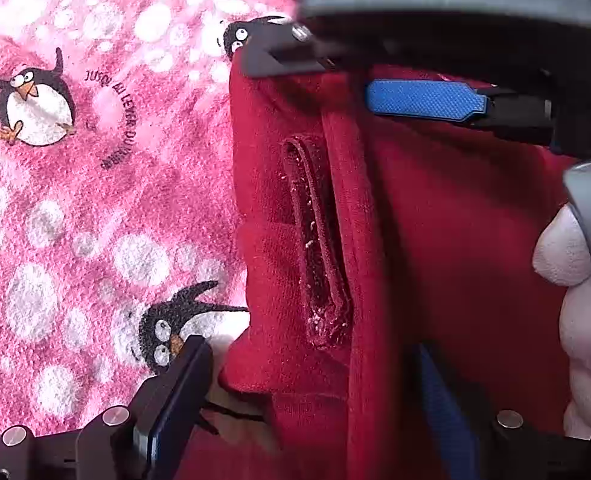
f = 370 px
Question: If you stretched a string from the small dark red garment at x=413, y=235 straight to the pink penguin blanket at x=15, y=199, how long would it be (inches)?
Answer: 5.6

Question: Which of pixel x=329, y=85 or the pink penguin blanket at x=15, y=199 is the shorter distance from the camera?
Answer: pink penguin blanket at x=15, y=199

Question: What is the true 3D distance from pixel x=11, y=339 to pixel x=110, y=32 (inches)?
Answer: 5.2

